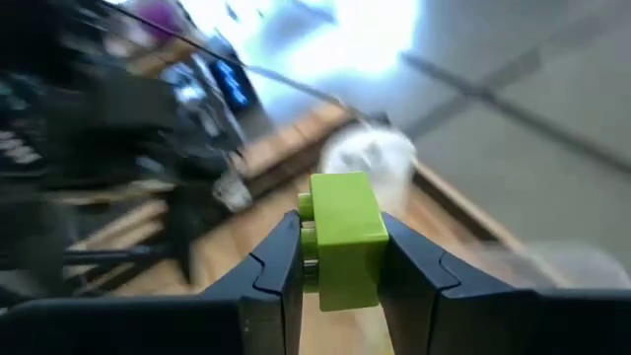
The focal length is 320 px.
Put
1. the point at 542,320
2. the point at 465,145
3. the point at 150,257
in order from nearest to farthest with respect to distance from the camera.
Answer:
the point at 542,320 → the point at 150,257 → the point at 465,145

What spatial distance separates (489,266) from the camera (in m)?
0.48

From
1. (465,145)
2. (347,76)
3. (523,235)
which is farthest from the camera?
(347,76)

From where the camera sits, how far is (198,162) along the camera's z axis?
0.25 metres

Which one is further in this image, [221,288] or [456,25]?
[456,25]

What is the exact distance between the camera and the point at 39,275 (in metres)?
0.19

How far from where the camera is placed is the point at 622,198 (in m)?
1.37

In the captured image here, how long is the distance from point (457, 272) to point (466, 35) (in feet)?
9.50

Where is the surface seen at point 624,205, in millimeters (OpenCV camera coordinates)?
(1323, 119, 1353)

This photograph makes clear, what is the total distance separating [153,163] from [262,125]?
6.780ft

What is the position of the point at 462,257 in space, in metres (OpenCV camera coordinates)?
(0.238, 0.128, 0.509)

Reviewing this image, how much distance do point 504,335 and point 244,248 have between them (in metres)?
0.62

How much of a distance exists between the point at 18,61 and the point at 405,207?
550 mm

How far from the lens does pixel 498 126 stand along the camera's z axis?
1.81 meters

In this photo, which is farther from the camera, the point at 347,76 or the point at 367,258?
the point at 347,76

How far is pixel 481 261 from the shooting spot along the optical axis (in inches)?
19.40

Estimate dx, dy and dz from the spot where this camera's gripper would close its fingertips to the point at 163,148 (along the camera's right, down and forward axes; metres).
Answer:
(-0.119, -0.040, 0.121)

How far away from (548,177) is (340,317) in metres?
1.51

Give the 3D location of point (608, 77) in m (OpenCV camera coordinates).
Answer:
(1.699, -0.577, 1.830)

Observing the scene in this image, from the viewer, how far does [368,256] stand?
0.289 feet

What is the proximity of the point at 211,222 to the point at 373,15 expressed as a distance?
9.913 feet

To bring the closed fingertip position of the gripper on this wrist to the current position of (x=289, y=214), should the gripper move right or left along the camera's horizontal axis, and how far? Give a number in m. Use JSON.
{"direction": "left", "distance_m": 0.018}

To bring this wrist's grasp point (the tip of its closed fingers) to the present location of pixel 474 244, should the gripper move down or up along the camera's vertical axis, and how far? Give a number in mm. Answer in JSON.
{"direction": "down", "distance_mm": 89}

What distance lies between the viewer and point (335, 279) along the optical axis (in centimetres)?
9.3

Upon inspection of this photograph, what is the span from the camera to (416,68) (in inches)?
93.15

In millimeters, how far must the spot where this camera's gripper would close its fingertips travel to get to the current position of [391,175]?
429
